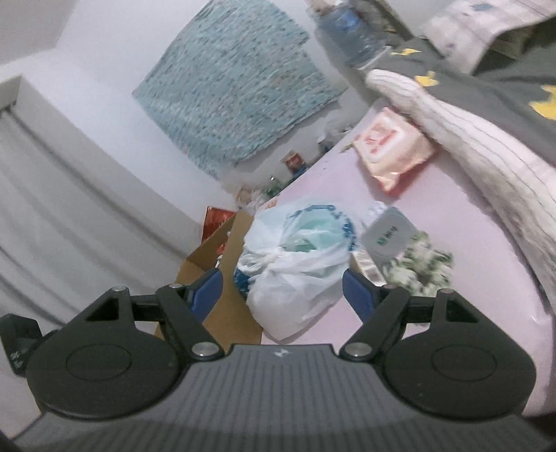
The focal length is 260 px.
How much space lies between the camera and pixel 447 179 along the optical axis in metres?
0.301

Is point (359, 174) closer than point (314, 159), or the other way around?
point (359, 174)

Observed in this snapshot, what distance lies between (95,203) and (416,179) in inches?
76.31

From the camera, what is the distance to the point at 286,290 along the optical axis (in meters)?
0.349

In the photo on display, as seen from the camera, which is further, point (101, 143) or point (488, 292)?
point (101, 143)

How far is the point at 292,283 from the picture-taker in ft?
1.145

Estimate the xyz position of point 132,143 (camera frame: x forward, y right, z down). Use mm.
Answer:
(1693, -1119, -518)

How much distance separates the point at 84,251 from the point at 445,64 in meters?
1.902

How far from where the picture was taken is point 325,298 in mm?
349

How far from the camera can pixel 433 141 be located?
0.334 metres

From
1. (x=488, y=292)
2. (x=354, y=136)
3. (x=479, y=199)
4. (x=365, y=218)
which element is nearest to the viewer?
(x=488, y=292)

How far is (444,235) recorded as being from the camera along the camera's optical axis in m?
0.265

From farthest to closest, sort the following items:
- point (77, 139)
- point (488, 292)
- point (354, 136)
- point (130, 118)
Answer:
1. point (130, 118)
2. point (77, 139)
3. point (354, 136)
4. point (488, 292)

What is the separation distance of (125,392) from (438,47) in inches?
24.66

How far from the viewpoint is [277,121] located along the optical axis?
1.890 meters

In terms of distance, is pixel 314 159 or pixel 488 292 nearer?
pixel 488 292

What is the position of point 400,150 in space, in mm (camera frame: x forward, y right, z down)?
(363, 182, -94)

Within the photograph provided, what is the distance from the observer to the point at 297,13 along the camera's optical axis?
4.627 ft

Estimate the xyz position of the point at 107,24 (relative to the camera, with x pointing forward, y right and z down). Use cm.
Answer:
(138.7, -146.9, -158.0)

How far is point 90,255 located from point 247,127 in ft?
4.814

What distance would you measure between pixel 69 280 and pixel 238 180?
1.550m

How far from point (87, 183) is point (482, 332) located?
212.7 cm

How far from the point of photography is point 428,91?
32.3 centimetres
